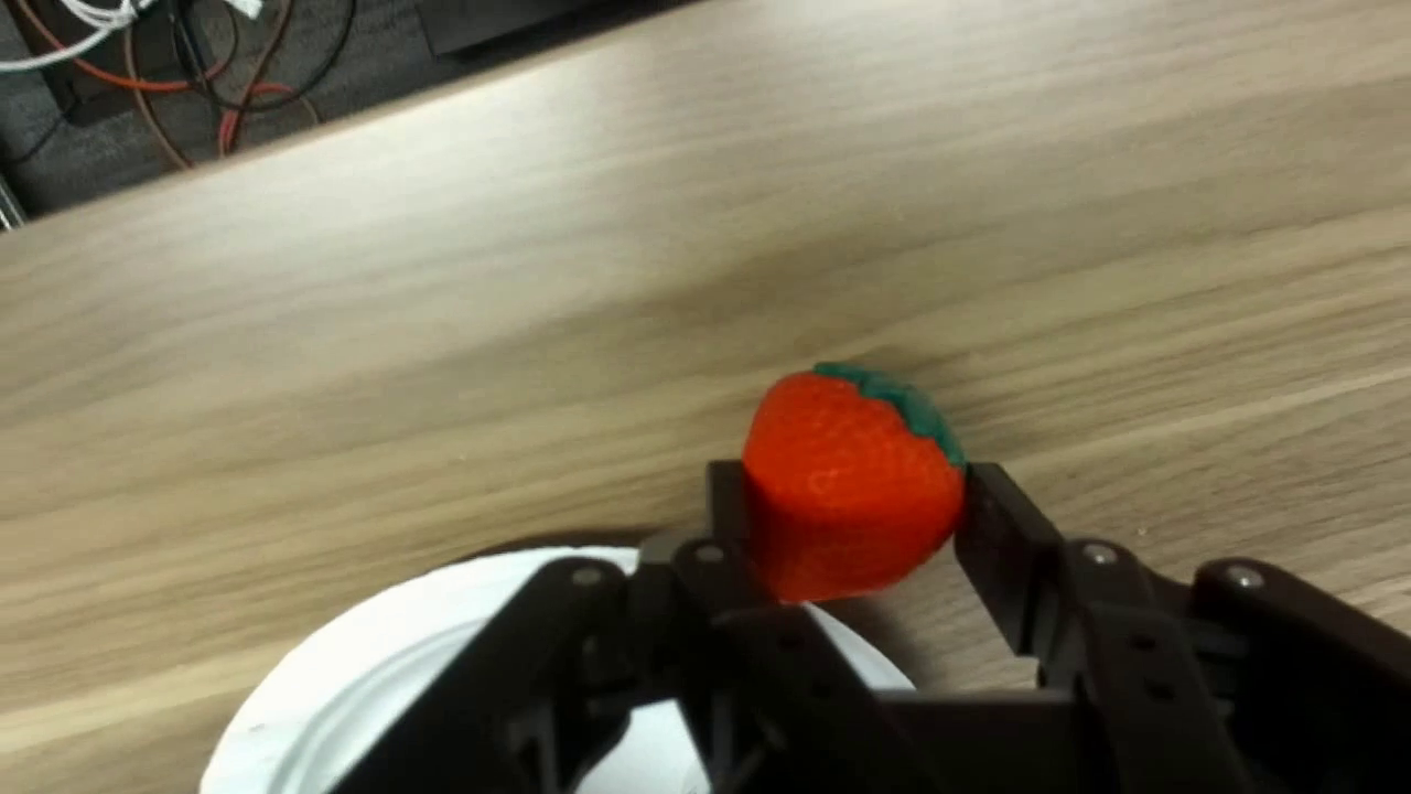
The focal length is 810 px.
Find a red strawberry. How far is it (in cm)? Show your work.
Position in the image: (847, 468)
Endpoints: (846, 364), (866, 593)
Apparent span = √((866 − 846)² + (593 − 364)²) = 230 px
Real span ≈ 4.5 cm
Depth = focal length × real span ÷ apparent span = 810 × 4.5 ÷ 230 = 15.8 cm
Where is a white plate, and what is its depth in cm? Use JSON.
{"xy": [386, 629], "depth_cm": 20.0}
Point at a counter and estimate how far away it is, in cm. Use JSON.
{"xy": [277, 353], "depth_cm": 20.2}
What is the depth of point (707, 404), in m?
0.205
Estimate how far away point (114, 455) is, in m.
0.209
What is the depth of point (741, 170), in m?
0.190
